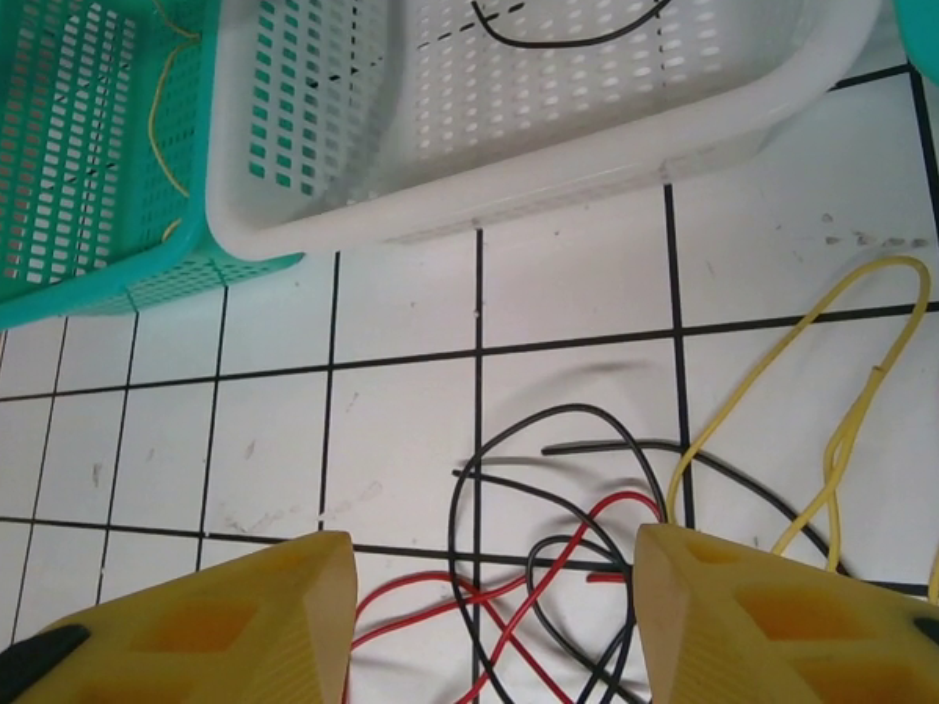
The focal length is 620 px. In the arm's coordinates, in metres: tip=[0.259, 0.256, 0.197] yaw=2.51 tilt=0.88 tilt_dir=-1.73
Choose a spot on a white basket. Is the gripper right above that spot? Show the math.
White basket: at (449, 127)
Spot straight below the gripper: (717, 533)
Error right in the image ≈ -0.116 m
Error up in the image ≈ 0.223 m
Image right, in the arm's axes = (cos(yaw), sin(yaw)) = (cos(2.51), sin(2.51)) = (-0.807, 0.590)
Image up, in the arm's axes = (-sin(yaw), cos(yaw)) = (-0.590, -0.807)
Move = error right × image right + error up × image up = -0.116 × (-0.807, 0.590) + 0.223 × (-0.590, -0.807) = (-0.038, -0.248) m
Goal = tip + move = (0.259, 0.256) + (-0.038, -0.248) = (0.221, 0.008) m
Length of the move = √((-0.038)² + (-0.248)²) = 0.251 m
Lined up (within 0.02 m)? 0.251 ≥ 0.02, so no
